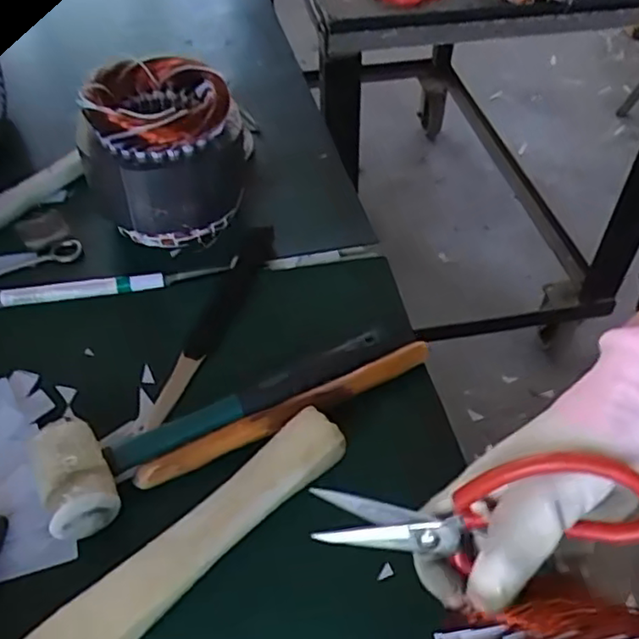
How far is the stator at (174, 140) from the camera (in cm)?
60.4
